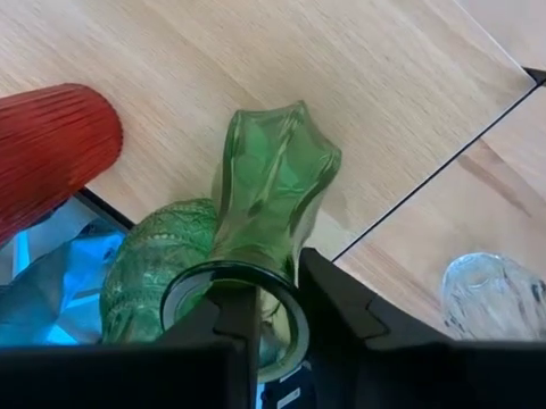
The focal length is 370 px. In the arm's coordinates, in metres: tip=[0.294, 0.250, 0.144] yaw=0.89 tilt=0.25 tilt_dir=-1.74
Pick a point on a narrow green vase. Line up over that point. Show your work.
Narrow green vase: at (267, 205)
Spot straight below the gripper: (284, 264)
Offset right in the image ≈ -0.008 m
Offset up in the image ≈ 0.012 m
Image right, in the arm's axes = (cos(yaw), sin(yaw)) = (cos(0.89), sin(0.89)) = (0.629, 0.777)
Image up, in the arm's axes = (-sin(yaw), cos(yaw)) = (-0.777, 0.629)
Move = offset right × image right + offset up × image up = -0.008 × (0.629, 0.777) + 0.012 × (-0.777, 0.629) = (-0.014, 0.001) m
Target = tip + move = (0.294, 0.250) + (-0.014, 0.001) = (0.280, 0.251) m
Length of the move = √((-0.014)² + 0.001²) = 0.014 m
Already lined up (within 0.02 m)? 0.014 < 0.02, so yes
